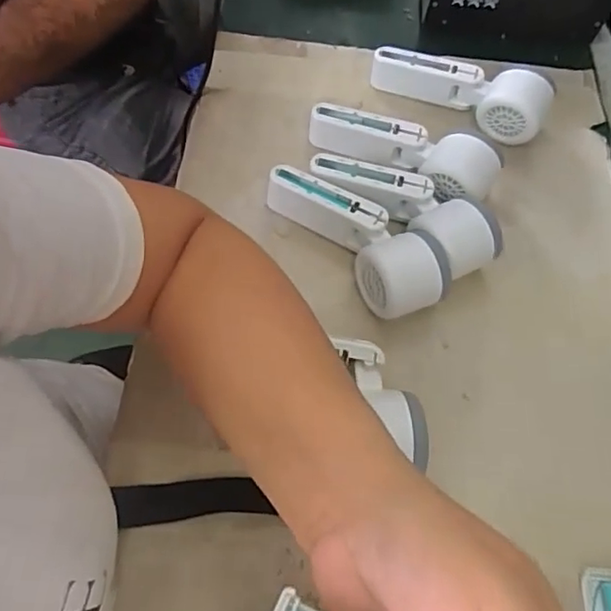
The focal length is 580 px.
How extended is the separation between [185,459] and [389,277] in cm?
19.5

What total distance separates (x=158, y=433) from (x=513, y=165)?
397mm

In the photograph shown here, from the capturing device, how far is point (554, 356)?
461 millimetres

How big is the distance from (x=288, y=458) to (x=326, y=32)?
0.557 m

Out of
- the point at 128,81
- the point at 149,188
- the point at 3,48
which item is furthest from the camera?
the point at 128,81

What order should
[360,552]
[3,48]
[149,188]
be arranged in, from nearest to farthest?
[360,552] < [149,188] < [3,48]

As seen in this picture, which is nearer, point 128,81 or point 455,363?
point 455,363

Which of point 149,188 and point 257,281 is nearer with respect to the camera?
point 257,281

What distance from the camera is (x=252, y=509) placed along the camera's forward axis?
40.1cm

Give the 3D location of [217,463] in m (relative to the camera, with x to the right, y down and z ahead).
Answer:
(-0.062, 0.107, 0.418)

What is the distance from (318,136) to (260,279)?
268mm

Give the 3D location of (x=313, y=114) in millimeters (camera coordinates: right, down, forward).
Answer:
(7, -173, 507)

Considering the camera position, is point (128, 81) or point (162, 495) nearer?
point (162, 495)

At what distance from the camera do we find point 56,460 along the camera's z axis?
0.863 ft

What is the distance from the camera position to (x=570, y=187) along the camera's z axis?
0.539 meters

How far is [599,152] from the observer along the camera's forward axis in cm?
55.3

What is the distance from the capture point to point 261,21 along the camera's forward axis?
641 millimetres

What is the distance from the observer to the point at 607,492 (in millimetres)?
430

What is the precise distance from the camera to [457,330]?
477 millimetres

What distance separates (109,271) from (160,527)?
7.91 inches

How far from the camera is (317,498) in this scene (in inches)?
9.10

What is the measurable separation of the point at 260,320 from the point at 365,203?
22.9cm

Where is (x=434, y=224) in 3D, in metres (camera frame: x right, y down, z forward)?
(0.101, -0.066, 0.462)
